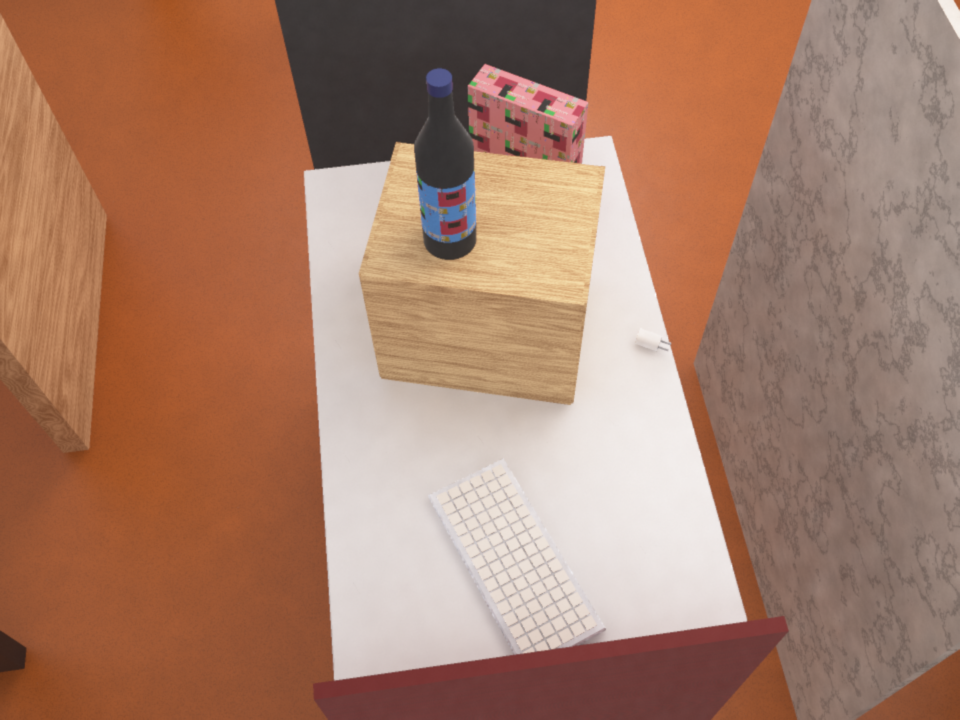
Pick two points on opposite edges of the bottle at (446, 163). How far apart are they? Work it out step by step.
Physical span ≈ 7.2 cm
Opposite edges: (416, 165), (473, 163)
Span in pixels = √((473 - 416)² + (165 - 163)²) = 57 px
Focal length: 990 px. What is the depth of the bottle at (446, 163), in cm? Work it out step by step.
Distance from the camera = focal length × physical span / span in pixels = 990 × 7.2 / 57 = 125.1 cm
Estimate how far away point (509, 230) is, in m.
1.42
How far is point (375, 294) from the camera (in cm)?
141.3
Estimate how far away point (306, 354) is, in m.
2.76
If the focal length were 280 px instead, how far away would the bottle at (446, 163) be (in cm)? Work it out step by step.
Distance from the camera = focal length × physical span / span in pixels = 280 × 7.2 / 57 = 35.4 cm
